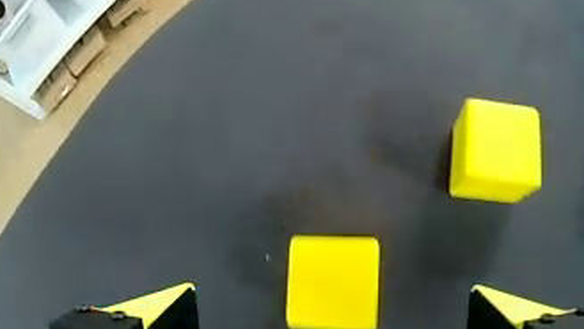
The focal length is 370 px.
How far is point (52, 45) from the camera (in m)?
0.97
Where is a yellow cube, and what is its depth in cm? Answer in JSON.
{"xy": [332, 271], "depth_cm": 11.7}
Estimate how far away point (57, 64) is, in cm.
107.0
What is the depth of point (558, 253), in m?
0.14
